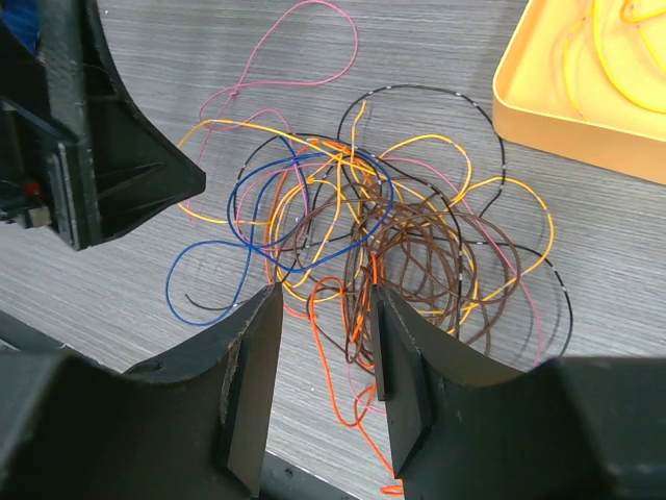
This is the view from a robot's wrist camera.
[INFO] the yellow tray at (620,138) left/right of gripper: Right.
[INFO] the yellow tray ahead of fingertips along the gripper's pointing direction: 8.5 centimeters.
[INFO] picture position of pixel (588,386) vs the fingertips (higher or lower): Lower.
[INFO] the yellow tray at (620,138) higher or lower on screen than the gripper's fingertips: Higher.
